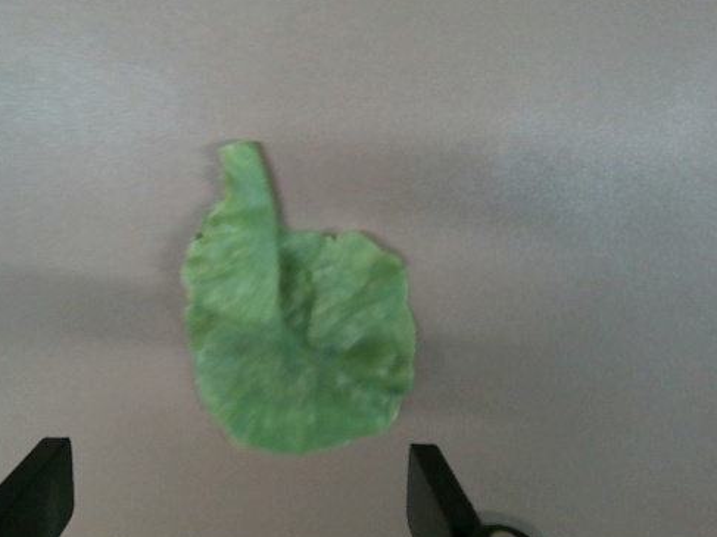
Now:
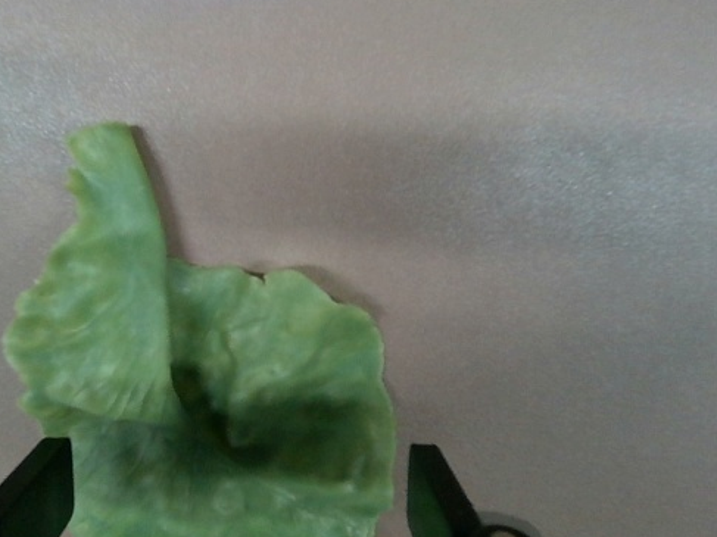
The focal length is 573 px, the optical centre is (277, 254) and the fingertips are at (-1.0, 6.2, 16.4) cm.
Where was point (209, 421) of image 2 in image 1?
[298, 327]
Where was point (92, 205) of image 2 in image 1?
[234, 190]
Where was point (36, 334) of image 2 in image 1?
[199, 268]
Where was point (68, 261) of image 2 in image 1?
[220, 223]
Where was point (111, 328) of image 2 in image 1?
[244, 265]
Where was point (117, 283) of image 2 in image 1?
[248, 237]
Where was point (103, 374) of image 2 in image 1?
[239, 293]
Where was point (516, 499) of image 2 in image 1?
[492, 385]
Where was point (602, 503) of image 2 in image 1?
[551, 390]
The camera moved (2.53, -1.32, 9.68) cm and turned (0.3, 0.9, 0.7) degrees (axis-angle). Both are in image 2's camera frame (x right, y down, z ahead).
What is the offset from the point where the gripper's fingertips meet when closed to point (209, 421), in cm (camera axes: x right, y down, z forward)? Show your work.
Match in image 1: (298, 327)
Lens distortion: small
Corrected for the turn = (298, 327) rotated by (-0.3, -0.9, -0.7) degrees = (290, 330)
Parallax in y = 330 − 421 = -91 px
Pixels from centre = 330 − 254 = 76 px
Depth = (focal length × move down − pixels from centre × move ahead) ÷ parallax = (573 × (-1.32) − 76 × 9.68) ÷ (-91) = (-756.36 − 735.68) ÷ (-91) = -1492.04 ÷ (-91) = 16.4 cm
Right of the camera = (x − centre x) × depth ÷ focal length = (209 − 277) × 16.4 ÷ 573 = -1.9 cm
Down from the camera = (y − centre y) × depth ÷ focal length = (421 − 254) × 16.4 ÷ 573 = 4.8 cm
From the fingertips = (right, down, depth) − fingertips = (-1.9, 4.8, 16.4) − (-1.0, 6.2, 16.4) = (-0.9, -1.4, 0.0) cm
If I closed now, would that point be between the fingertips? maybe
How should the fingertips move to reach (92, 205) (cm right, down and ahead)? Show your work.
Match in image 1: (234, 190)
Lens distortion: small
Corrected for the turn = (234, 190) rotated by (-0.3, -0.9, -0.7) degrees = (224, 194)
Parallax in x = 224 − 92 = 132 px
Pixels from centre = 224 − 277 = -53 px
Depth = (focal length × move right − pixels from centre × move ahead) ÷ parallax = (573 × 2.53 − (-53) × 9.68) ÷ 132 = (1449.69 − (-513.04)) ÷ 132 = 1962.73 ÷ 132 = 14.9 cm
Right of the camera = (x − centre x) × depth ÷ focal length = (92 − 277) × 14.9 ÷ 573 = -4.8 cm
Down from the camera = (y − centre y) × depth ÷ focal length = (205 − 254) × 14.9 ÷ 573 = -1.3 cm
From the fingertips = (right, down, depth) − fingertips = (-4.8, -1.3, 14.9) − (-1.0, 6.2, 16.4) = (-3.8, -7.5, -1.5) cm
If I closed now, would that point be between the fingertips? no
